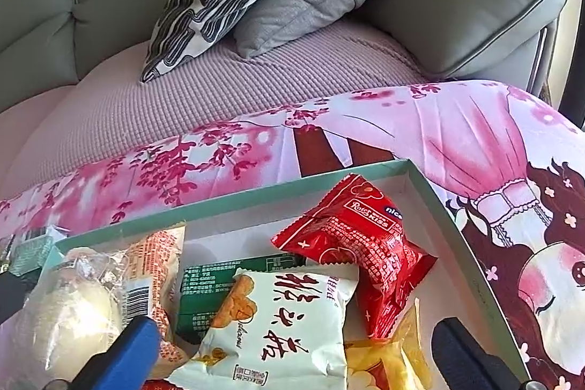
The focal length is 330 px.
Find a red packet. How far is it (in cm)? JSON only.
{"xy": [356, 227], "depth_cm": 16.2}
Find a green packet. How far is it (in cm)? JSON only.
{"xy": [205, 287], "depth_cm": 17.7}
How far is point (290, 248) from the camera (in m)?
0.165
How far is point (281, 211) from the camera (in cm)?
23.3
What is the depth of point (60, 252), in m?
0.225
